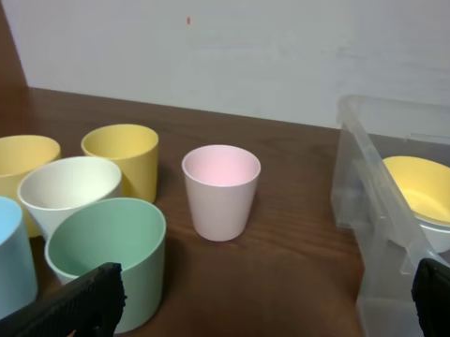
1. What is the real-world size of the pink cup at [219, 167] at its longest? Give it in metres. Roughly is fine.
0.10
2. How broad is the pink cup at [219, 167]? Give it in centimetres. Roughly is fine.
6
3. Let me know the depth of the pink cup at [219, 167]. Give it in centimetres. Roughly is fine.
34
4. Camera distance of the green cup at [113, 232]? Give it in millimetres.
256
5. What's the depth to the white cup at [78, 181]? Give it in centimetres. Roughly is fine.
30
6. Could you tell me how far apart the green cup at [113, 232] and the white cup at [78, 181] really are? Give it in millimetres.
79
